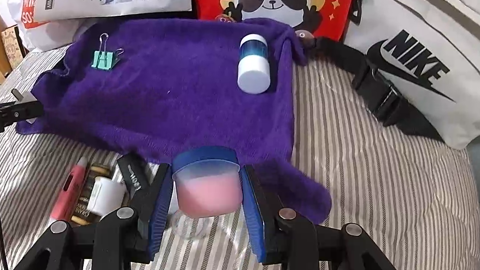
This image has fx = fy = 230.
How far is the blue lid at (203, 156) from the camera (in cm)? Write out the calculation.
Actual span ≈ 3.3 cm
Edges: (172, 161), (235, 153)
Apparent span = √((235 − 172)² + (161 − 153)²) = 64 px
Depth = focal length × actual span / apparent span = 230 × 3.3 / 64 = 11.9 cm
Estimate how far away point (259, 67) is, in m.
0.23
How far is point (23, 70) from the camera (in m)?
0.37
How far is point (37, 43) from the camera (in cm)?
37.3
